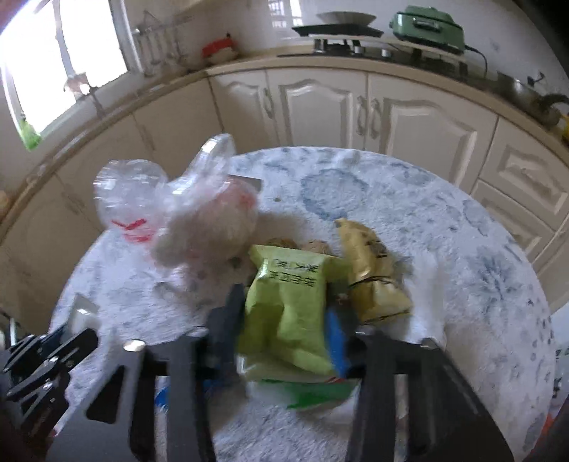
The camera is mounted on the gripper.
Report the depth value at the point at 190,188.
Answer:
Roughly 13 centimetres from the viewpoint.
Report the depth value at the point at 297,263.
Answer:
Roughly 11 centimetres from the viewpoint.
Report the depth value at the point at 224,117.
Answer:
Roughly 104 centimetres from the viewpoint.
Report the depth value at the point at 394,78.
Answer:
Roughly 43 centimetres from the viewpoint.
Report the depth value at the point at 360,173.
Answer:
Roughly 22 centimetres from the viewpoint.
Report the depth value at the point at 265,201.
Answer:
Roughly 21 centimetres from the viewpoint.
